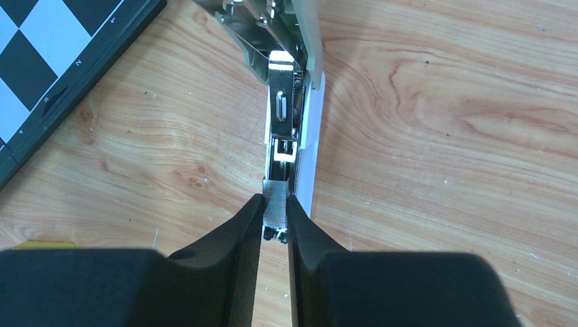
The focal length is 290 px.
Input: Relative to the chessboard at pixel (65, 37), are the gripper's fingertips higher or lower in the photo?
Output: lower
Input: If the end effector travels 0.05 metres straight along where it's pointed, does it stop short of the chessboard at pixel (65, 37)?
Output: yep
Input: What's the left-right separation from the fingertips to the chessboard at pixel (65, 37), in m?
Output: left: 0.123
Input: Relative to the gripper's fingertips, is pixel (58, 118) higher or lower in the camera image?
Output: higher
